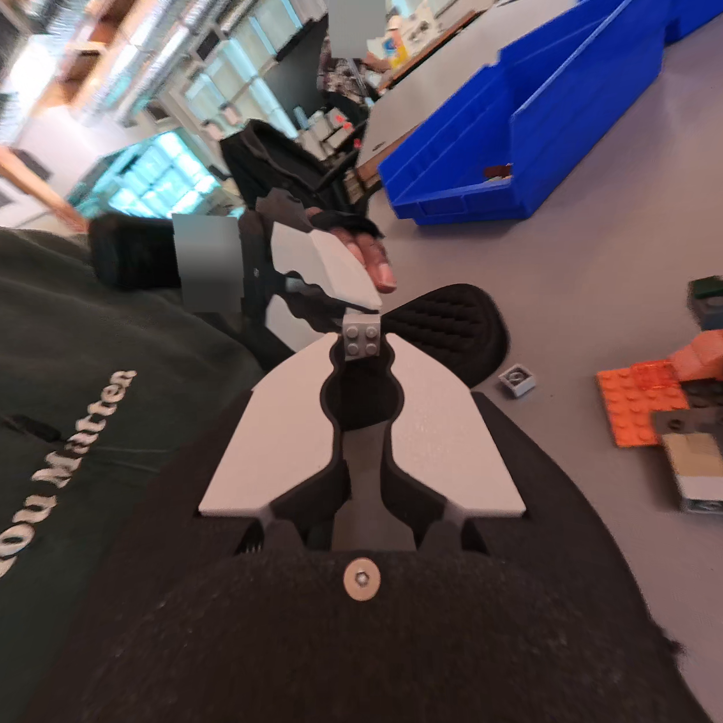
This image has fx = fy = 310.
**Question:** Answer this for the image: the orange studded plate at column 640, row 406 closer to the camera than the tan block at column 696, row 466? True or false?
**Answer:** false

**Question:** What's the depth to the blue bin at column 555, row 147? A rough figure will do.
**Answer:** Roughly 31 cm.

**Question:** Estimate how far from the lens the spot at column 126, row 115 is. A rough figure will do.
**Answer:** Close to 474 cm.

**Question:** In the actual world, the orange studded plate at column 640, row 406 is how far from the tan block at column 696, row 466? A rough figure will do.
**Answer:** I'd say 4 cm.

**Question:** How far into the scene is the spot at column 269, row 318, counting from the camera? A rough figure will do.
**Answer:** Around 21 cm.

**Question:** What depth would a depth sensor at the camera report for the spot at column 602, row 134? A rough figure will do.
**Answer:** Somewhere near 35 cm.

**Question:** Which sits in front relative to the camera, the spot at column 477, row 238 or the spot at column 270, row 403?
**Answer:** It's the spot at column 270, row 403.

